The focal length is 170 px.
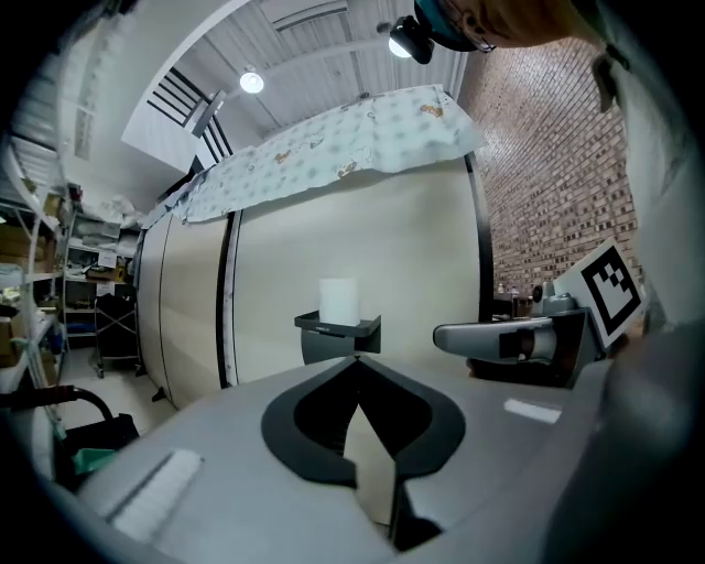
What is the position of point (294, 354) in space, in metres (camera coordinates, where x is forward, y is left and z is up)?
(0.489, 0.188, -0.240)

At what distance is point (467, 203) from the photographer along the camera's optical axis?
0.32 meters

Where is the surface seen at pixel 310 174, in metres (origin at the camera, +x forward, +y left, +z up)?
(0.470, 0.139, 0.335)

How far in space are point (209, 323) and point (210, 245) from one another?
37.7 centimetres

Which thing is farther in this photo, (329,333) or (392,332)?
(392,332)

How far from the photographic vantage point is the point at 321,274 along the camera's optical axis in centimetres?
46.1

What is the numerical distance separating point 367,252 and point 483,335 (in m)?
0.34

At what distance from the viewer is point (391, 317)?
37.4 centimetres

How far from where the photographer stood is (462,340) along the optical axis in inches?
4.24

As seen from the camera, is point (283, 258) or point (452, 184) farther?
point (283, 258)

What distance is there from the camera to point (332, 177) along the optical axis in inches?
17.08

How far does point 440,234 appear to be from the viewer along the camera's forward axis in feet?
1.12

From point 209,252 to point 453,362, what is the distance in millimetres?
1030

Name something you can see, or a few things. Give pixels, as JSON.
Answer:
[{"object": "brick wall", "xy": [540, 164]}]

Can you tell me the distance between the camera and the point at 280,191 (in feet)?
1.67

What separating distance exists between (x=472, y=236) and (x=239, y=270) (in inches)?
32.49

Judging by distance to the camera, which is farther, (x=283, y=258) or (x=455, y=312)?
(x=283, y=258)

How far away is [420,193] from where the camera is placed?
1.191 ft
